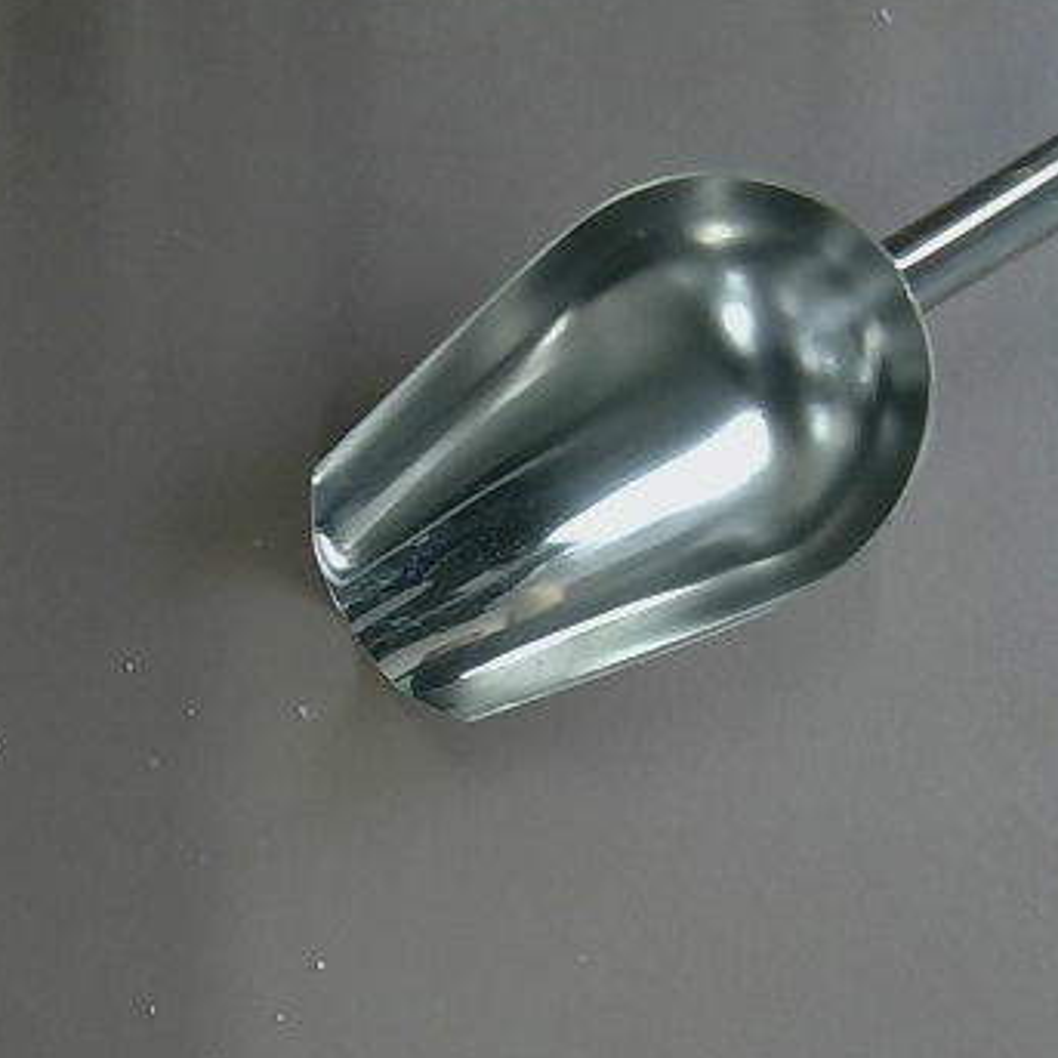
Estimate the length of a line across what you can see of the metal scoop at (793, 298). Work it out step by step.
True size ≈ 8.0 cm
Edge pixels: (704, 176), (915, 465)
Size in the image = sqrt((915 - 704)^2 + (465 - 176)^2) = 358 px
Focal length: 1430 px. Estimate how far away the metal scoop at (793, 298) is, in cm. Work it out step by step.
Distance from the camera = focal length * true size / size in the image = 1430 * 8.0 / 358 = 32.0 cm
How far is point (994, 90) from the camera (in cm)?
35.4
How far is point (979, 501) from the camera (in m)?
0.357
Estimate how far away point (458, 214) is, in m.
0.350
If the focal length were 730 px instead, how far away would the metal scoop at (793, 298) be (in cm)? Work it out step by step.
Distance from the camera = focal length * true size / size in the image = 730 * 8.0 / 358 = 16.3 cm
